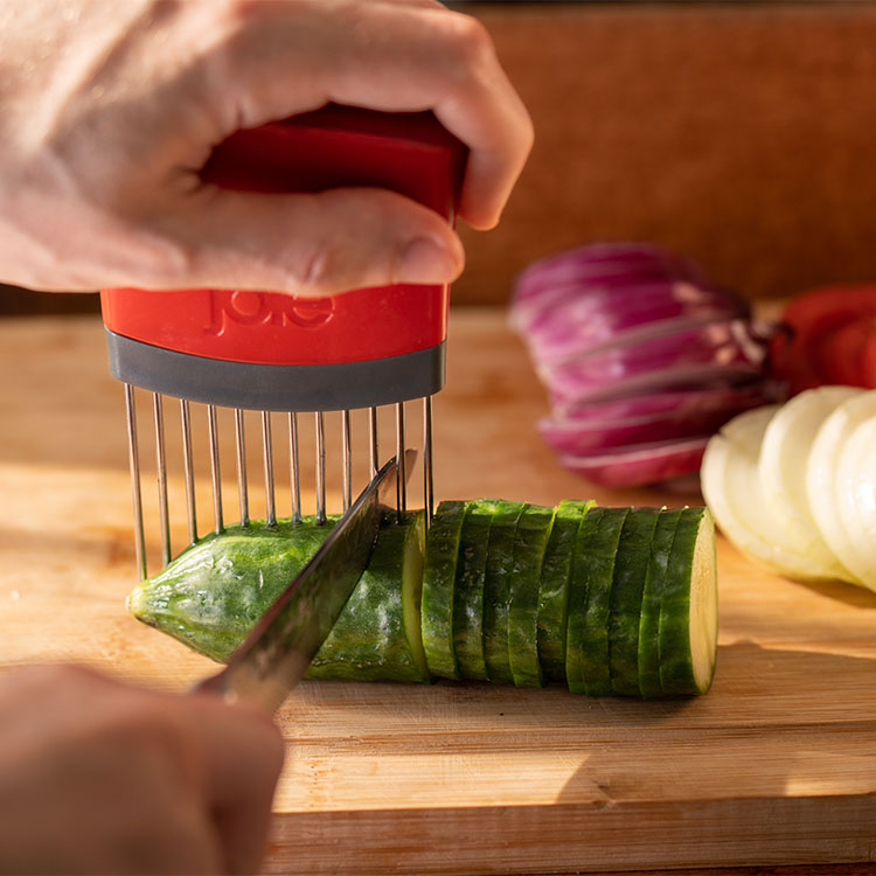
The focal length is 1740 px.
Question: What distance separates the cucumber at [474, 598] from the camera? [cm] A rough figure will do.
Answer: About 42 cm

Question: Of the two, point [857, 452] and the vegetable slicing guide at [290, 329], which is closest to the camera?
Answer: The vegetable slicing guide at [290, 329]

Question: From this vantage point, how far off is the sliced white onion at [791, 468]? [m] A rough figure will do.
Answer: About 0.47 m

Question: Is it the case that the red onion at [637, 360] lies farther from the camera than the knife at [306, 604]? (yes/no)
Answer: Yes

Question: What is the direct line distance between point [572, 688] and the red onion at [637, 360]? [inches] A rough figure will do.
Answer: About 6 in

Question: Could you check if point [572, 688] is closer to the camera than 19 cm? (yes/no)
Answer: No

